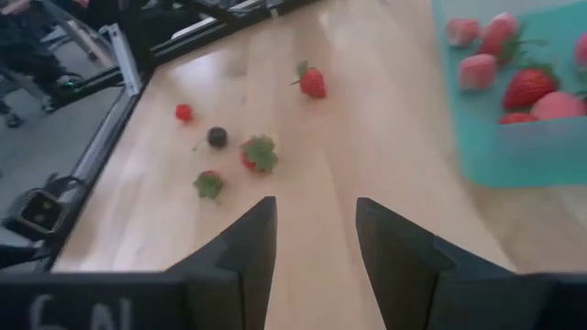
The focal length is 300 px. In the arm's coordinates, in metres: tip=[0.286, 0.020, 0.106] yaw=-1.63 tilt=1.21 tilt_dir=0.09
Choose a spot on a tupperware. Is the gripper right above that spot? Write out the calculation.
Tupperware: at (514, 148)
Spot straight below the gripper: (377, 322)
Error right in the picture ≈ 0.107 m
Error up in the picture ≈ 0.073 m
Picture right, in the arm's axes = (cos(yaw), sin(yaw)) = (cos(-1.63), sin(-1.63)) = (-0.059, -0.998)
Picture up, in the arm's axes = (-sin(yaw), cos(yaw)) = (0.998, -0.059)
Move = error right × picture right + error up × picture up = 0.107 × (-0.059, -0.998) + 0.073 × (0.998, -0.059) = (0.067, -0.111) m
Goal = tip + move = (0.286, 0.020) + (0.067, -0.111) = (0.353, -0.091) m
Length of the move = √(0.067² + (-0.111)²) = 0.130 m
Lined up (within 0.02 m)? 0.130 ≥ 0.02, so no
